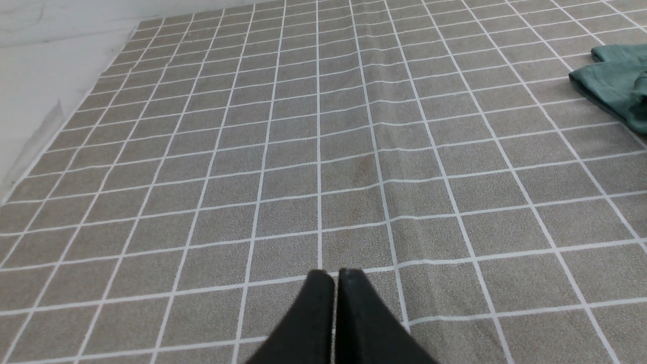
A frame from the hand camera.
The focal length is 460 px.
The camera is separated from the surface at <13, 61> by 0.697 meters.
Depth comparison of the surface at <231, 206> and the surface at <534, 295>: the farther is the surface at <231, 206>.
The surface at <515, 119> has a depth from the camera of 0.383 meters.
The camera sees the surface at <549, 22> at a depth of 0.513 meters.
The distance from the camera to the surface at <335, 120> is 0.429 meters.
